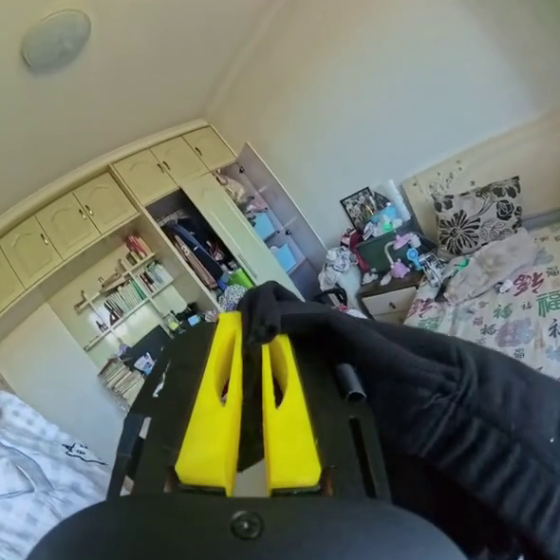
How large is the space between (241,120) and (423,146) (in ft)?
5.43

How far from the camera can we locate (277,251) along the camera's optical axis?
2.72 m

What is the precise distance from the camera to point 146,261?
7.546 ft

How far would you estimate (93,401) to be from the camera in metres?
1.91

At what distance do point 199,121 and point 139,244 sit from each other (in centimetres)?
143.1

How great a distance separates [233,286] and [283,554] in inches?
93.50

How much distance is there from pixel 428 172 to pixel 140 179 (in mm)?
2225

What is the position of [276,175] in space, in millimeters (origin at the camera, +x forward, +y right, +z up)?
(2533, -17, 1016)

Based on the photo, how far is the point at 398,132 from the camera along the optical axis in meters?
1.66

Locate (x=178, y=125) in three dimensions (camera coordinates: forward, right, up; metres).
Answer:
(2.340, -0.945, 1.561)

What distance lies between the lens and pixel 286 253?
2757 mm

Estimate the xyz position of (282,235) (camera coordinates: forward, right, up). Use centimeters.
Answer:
(282.5, 2.9, 46.5)

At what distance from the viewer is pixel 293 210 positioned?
2.62 meters

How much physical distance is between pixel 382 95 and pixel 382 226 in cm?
92.6

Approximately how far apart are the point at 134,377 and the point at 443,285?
2.23 metres

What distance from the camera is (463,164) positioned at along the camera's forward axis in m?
1.44

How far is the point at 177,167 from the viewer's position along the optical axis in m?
2.27

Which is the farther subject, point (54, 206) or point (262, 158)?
point (262, 158)

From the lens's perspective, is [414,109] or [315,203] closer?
[414,109]

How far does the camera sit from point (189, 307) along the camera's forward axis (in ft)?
8.14
